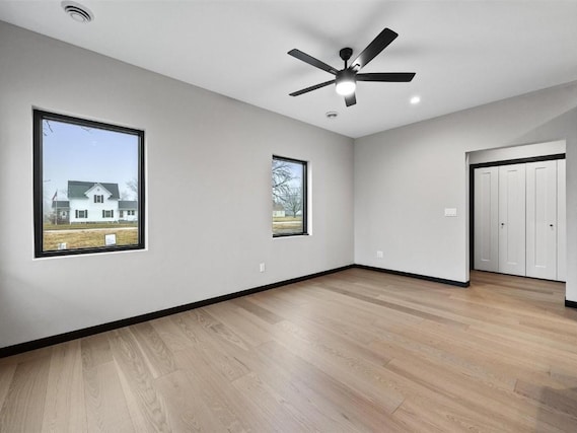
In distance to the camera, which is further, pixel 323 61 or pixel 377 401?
pixel 323 61

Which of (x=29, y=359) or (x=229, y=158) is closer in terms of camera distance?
(x=29, y=359)

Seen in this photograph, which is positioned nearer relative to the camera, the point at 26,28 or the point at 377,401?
the point at 377,401

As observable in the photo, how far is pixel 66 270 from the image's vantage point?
7.81 feet

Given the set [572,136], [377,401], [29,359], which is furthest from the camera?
[572,136]

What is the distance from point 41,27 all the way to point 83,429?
9.92ft

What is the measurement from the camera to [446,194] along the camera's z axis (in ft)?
13.6

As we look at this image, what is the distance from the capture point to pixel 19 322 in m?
2.19

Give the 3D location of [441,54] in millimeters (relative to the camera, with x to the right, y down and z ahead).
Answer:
(1513, -1600, 2525)

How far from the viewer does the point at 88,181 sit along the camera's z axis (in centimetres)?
261

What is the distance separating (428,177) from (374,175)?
3.29 ft

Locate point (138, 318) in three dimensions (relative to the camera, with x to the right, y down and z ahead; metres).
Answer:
(-1.60, 1.09, 2.77)

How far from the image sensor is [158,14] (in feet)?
6.76

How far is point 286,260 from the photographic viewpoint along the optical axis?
421 centimetres

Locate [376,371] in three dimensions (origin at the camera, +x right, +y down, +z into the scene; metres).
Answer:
(0.66, 1.15, 1.90)

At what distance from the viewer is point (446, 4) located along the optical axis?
6.31 feet

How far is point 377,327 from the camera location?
8.68 feet

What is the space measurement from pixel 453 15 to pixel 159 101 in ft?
9.57

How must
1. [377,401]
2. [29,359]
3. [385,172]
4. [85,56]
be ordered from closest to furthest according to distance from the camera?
[377,401] → [29,359] → [85,56] → [385,172]

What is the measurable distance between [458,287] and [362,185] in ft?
8.10

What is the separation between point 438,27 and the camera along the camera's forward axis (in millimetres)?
2169

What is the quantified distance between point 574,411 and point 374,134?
4536mm

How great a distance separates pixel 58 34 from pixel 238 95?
1790 millimetres
